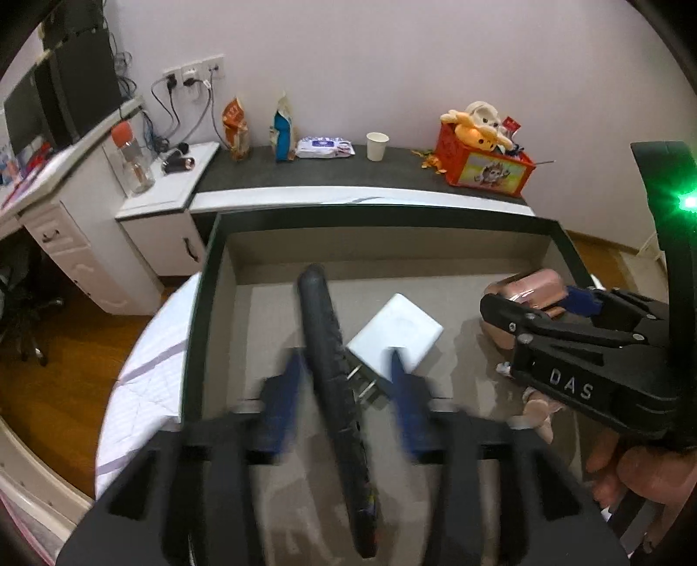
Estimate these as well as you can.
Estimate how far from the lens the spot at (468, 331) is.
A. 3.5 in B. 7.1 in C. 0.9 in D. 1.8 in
B
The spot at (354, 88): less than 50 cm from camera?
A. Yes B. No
B
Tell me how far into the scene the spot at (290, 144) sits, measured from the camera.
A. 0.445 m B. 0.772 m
B
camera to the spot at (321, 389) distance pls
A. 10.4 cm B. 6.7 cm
A
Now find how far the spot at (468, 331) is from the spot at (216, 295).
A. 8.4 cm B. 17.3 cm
B
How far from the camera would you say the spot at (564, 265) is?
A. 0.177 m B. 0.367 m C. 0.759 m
A
